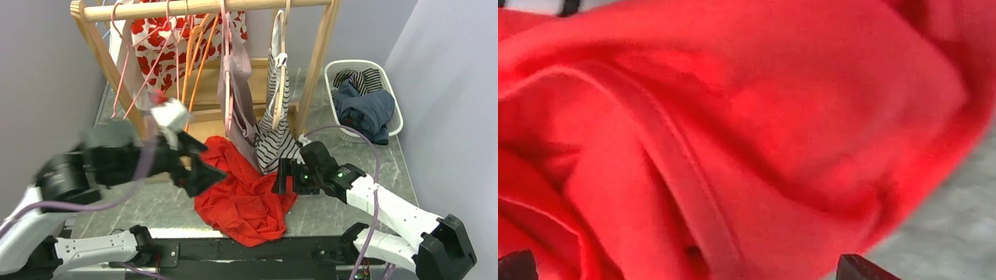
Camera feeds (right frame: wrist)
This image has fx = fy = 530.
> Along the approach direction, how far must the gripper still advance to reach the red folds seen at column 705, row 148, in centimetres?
approx. 2.3 centimetres
